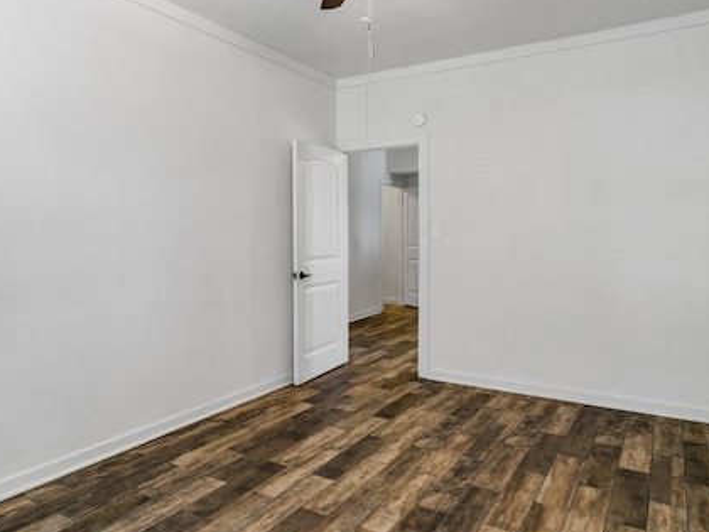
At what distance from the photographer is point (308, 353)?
4.35 meters

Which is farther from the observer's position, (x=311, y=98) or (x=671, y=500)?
(x=311, y=98)

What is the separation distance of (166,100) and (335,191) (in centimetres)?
183

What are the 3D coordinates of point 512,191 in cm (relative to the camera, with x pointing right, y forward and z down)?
(125, 400, -60)

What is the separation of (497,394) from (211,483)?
7.59 feet

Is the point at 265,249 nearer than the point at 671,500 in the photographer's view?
No

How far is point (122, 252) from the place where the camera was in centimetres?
295

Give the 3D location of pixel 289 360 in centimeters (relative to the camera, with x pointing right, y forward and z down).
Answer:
(-54, 429, 78)

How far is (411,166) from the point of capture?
8188mm

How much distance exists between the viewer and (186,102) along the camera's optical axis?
328cm

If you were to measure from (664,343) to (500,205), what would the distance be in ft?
4.91

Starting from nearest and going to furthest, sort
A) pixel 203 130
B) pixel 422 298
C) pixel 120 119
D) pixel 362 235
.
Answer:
pixel 120 119 → pixel 203 130 → pixel 422 298 → pixel 362 235

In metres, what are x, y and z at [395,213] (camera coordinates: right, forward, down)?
(0.70, 8.58, -0.90)

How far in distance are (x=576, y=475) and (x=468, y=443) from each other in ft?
2.04

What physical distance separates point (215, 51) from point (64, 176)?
1415mm

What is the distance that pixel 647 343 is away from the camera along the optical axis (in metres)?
3.55

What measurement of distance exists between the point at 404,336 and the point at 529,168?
282cm

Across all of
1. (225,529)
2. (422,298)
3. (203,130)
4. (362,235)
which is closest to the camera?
(225,529)

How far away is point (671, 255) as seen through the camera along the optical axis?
3.45 m

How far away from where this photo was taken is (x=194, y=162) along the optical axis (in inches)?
133

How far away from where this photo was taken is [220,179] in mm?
3568

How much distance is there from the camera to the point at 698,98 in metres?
3.31

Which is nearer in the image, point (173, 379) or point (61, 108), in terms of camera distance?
point (61, 108)
